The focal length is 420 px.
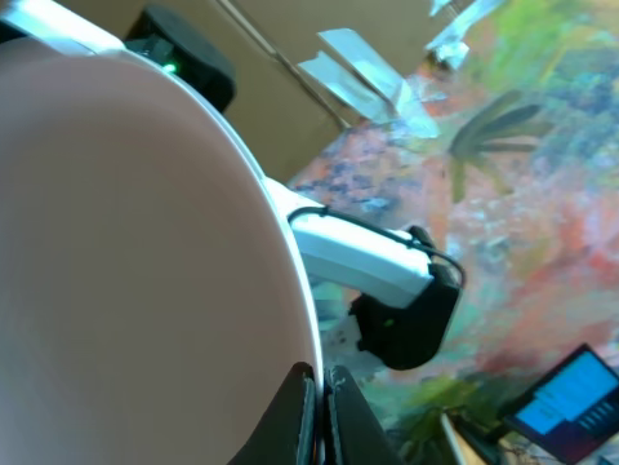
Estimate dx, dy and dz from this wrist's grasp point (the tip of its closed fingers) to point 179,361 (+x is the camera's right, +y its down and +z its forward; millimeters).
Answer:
(-40, 4, 31)

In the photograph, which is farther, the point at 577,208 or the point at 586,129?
the point at 577,208

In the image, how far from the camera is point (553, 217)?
108.2cm

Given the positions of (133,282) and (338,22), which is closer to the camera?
(133,282)

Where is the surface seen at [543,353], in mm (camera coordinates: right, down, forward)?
(768, 396, 1346)

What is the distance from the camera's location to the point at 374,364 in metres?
0.454

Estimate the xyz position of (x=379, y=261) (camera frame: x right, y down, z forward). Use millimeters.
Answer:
(62, 25, 366)

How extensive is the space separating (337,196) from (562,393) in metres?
0.929

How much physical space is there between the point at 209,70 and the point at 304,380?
218 mm

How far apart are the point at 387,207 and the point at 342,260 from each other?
27.17 inches

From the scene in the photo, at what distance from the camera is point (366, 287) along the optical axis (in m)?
0.384

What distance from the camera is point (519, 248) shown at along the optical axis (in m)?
1.122

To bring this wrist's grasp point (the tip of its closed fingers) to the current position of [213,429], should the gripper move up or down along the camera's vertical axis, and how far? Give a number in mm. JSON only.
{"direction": "down", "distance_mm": 24}

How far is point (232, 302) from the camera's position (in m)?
0.117

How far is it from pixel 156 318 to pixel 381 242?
0.271 meters

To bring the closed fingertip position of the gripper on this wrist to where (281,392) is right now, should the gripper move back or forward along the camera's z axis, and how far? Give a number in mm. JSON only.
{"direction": "back", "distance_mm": 18}

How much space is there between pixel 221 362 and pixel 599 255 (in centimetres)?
133.9

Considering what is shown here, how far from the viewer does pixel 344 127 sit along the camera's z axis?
90.3 centimetres

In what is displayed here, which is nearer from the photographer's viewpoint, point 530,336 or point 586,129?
point 586,129

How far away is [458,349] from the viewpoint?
51.44 inches

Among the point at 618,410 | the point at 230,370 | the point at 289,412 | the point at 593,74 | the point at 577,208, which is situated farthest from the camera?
the point at 618,410

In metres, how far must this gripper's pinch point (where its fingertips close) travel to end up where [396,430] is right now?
1.587

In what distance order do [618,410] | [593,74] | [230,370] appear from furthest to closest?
1. [618,410]
2. [593,74]
3. [230,370]

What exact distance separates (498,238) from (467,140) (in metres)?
0.303

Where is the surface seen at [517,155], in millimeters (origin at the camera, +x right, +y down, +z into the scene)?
(496, -183, 983)

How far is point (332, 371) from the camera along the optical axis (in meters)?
0.087

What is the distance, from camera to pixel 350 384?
81mm
